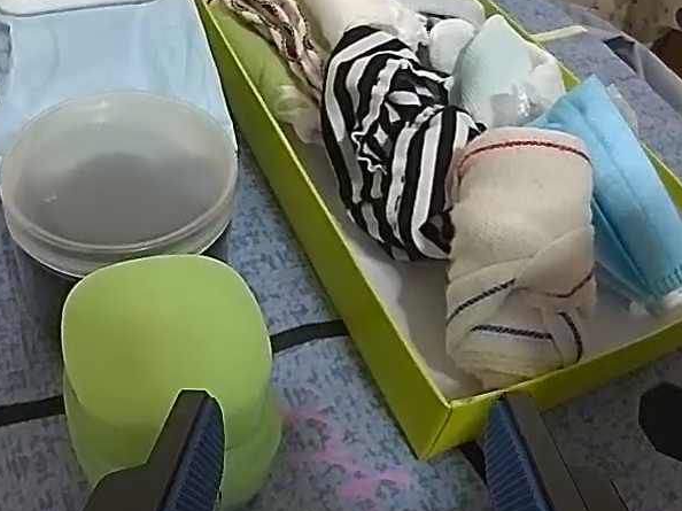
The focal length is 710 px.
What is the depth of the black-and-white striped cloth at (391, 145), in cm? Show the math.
Actual span ≈ 7.1 cm
Edge pixels: (368, 233), (415, 55)
Apparent span = √((415 − 368)² + (233 − 55)²) = 184 px
Distance = focal length × actual span ÷ apparent span = 710 × 7.1 ÷ 184 = 27.4 cm
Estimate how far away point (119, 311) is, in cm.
15.8
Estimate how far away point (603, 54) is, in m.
0.41
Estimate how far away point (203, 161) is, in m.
0.20
